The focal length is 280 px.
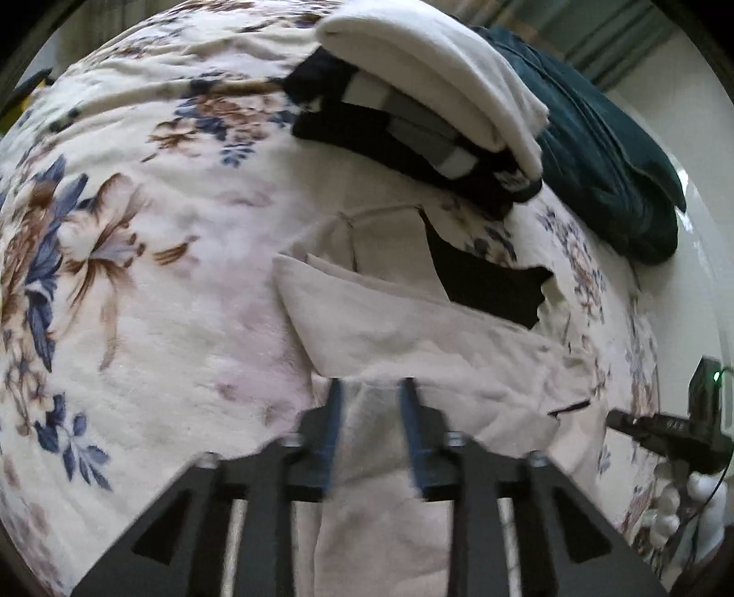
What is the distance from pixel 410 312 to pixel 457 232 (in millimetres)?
123

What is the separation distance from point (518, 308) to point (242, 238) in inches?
9.93

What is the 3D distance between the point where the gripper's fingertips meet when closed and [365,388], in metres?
0.019

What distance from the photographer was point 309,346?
15.8 centimetres

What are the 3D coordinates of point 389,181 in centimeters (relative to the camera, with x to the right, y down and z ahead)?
(1.9, -12.6, 25.2)

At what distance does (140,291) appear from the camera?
131 mm

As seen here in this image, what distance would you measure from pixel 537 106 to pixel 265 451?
0.369 metres

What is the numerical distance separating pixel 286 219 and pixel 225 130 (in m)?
0.121

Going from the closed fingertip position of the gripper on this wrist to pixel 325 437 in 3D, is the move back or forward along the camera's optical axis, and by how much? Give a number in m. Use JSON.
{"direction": "back", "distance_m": 0.046}

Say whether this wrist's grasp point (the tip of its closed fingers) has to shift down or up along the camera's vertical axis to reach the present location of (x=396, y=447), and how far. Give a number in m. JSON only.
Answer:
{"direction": "down", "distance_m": 0.043}

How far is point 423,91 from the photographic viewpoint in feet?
0.547

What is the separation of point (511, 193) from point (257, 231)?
0.248m

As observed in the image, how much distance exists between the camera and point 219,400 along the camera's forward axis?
13.6cm

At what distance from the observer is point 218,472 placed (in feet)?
0.207

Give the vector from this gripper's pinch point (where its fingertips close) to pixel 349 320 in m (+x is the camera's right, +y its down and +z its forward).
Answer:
(-0.012, -0.029, 0.038)

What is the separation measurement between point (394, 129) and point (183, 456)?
0.289 meters

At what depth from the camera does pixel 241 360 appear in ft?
0.489

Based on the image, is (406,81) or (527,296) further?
(527,296)

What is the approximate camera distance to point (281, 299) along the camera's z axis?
6.77 inches

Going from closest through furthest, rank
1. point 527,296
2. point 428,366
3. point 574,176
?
point 428,366
point 527,296
point 574,176

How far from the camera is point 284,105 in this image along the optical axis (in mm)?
234

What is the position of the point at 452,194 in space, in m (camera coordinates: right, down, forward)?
(0.092, -0.129, 0.284)

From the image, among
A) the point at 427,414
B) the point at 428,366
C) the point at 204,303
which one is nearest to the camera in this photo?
the point at 427,414

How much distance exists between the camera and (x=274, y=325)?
6.48 inches

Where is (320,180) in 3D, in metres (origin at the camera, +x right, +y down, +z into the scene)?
(-0.041, -0.111, 0.218)

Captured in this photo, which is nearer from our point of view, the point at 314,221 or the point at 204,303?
the point at 204,303

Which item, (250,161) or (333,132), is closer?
(250,161)
